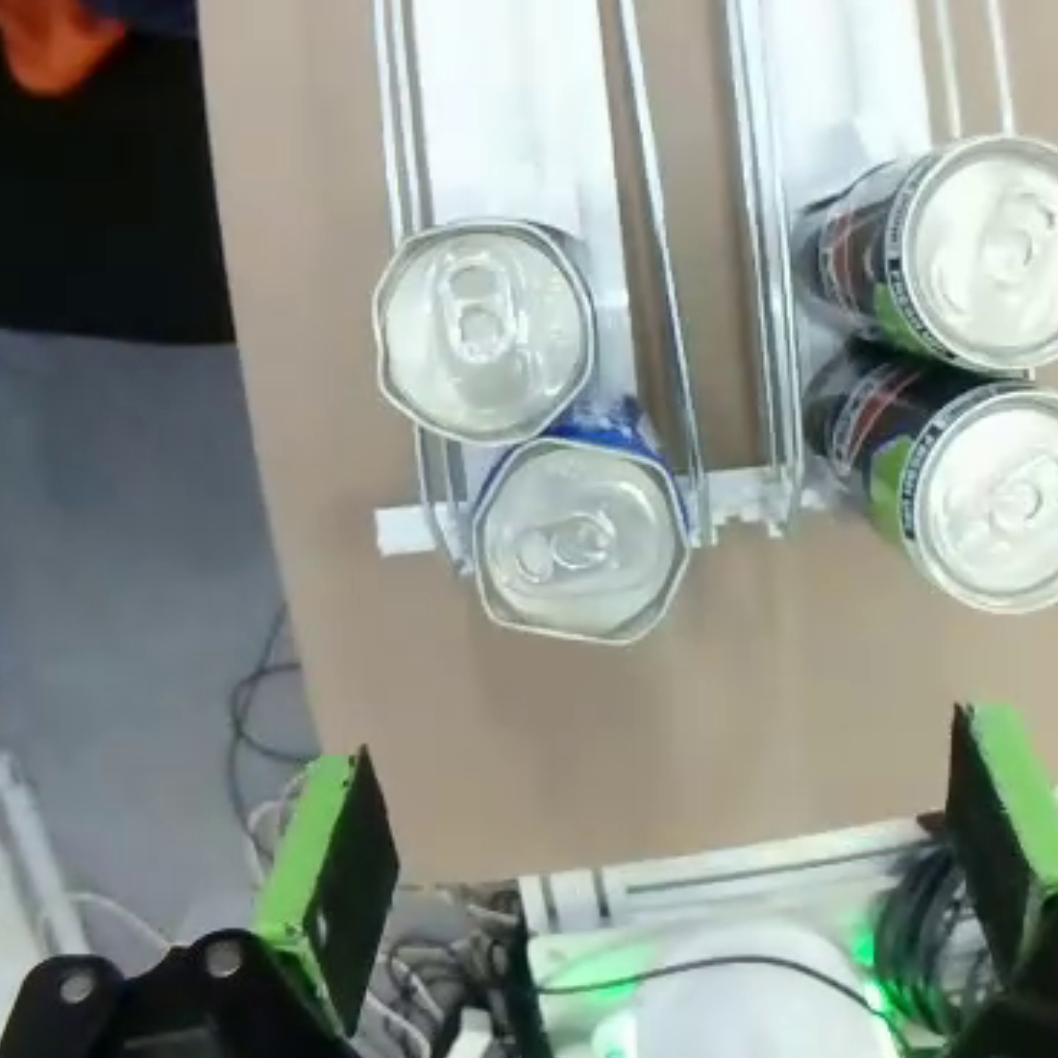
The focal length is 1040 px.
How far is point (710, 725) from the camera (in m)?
0.40
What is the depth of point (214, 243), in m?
0.86
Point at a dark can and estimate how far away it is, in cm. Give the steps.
Position in the image: (987, 474)
Edge pixels: (890, 541), (1037, 386)
Size in pixels = sqrt((1037 - 890)**2 + (541 - 386)**2) = 214 px
Actual size ~ 5.1 cm
Distance from the camera = focal length * actual size / size in pixels = 1040 * 5.1 / 214 = 24.8 cm
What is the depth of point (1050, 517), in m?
0.24
